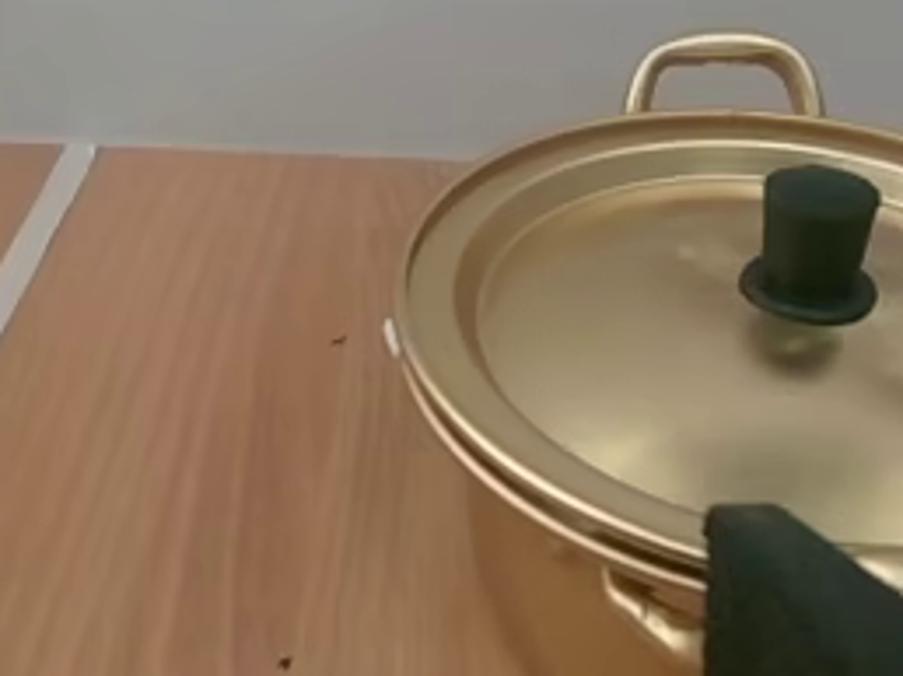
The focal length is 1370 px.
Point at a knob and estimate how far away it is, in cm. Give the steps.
Pixel: (820, 211)
Edge pixels: (801, 319), (838, 169)
Apparent span = √((838 - 801)² + (319 - 169)²) = 154 px
Physical span ≈ 3.1 cm
Distance = focal length × physical span / apparent span = 1370 × 3.1 / 154 = 27.6 cm
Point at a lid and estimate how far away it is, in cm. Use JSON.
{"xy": [673, 316], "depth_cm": 28.1}
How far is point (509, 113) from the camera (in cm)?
48.7
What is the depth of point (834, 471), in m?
0.244
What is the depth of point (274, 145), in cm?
49.6
